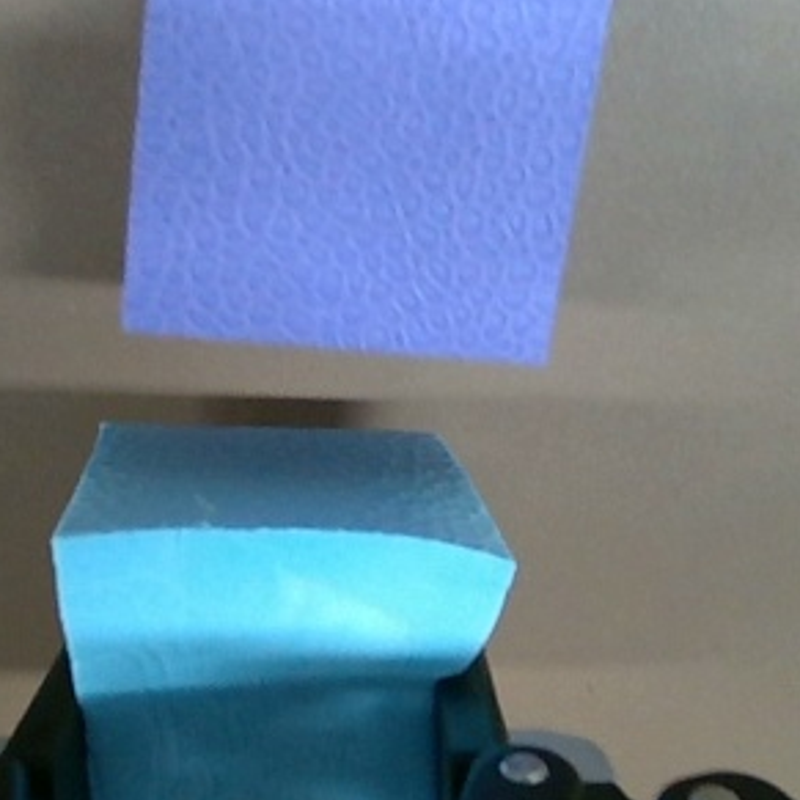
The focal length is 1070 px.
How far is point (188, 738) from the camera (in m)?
0.134
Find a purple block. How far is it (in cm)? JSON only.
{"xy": [367, 158], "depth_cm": 13.0}
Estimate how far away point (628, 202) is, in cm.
20.2
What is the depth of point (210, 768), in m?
0.135
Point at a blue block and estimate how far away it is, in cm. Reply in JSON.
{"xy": [281, 696], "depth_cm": 13.5}
